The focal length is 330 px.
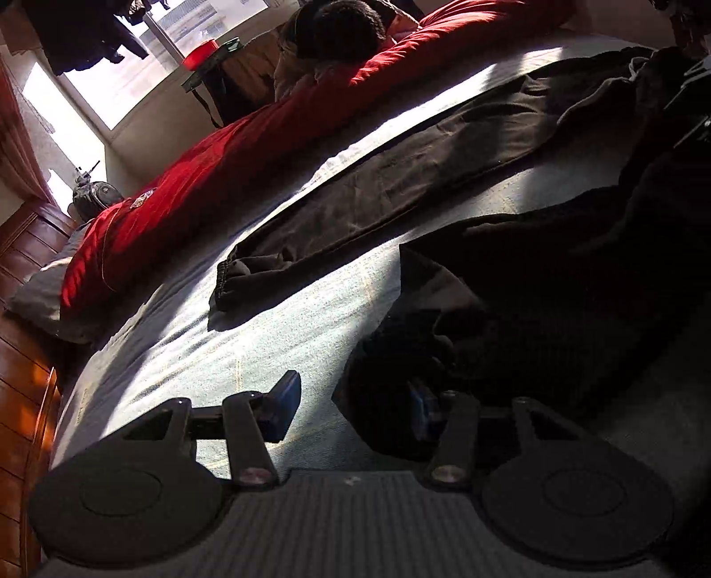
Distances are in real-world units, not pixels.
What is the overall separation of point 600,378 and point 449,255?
0.527 feet

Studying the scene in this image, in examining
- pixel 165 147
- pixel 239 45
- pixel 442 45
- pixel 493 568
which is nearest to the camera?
pixel 493 568

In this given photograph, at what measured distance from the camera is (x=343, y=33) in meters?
0.660

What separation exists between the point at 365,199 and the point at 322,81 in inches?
18.75

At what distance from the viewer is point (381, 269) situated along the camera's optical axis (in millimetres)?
322

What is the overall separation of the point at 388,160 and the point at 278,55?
1447mm

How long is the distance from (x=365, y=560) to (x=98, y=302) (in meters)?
1.016

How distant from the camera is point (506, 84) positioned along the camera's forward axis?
432 millimetres

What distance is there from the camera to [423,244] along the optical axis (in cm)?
28.0

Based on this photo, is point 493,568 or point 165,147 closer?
point 493,568

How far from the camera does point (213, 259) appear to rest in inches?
22.05

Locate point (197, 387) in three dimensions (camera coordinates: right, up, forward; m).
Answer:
(-0.181, -0.101, 0.351)

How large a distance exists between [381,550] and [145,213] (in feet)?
2.969

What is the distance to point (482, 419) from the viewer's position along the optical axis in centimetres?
8.7

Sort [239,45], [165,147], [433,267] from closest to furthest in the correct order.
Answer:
[433,267], [239,45], [165,147]

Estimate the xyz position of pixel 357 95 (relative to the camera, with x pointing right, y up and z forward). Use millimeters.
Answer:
(12, 433, 605)

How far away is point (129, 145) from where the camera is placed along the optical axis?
72.72 inches

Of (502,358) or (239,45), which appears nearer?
(502,358)

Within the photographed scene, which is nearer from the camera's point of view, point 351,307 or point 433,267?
point 433,267

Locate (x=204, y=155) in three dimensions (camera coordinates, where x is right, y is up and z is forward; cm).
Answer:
(-40.2, 39.4, 77.7)

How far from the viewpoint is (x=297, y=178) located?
0.599 m

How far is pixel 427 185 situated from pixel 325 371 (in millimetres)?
239

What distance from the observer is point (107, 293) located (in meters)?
0.740
